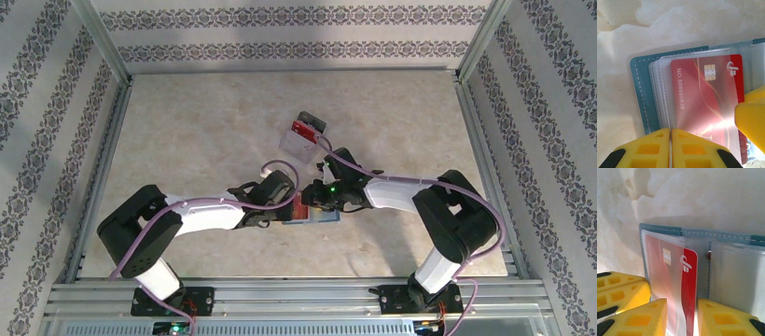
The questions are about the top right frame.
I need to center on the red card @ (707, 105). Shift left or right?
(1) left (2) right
(2)
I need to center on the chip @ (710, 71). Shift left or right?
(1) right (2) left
(1)
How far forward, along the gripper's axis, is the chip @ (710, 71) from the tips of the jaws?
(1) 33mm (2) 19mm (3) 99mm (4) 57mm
(2)
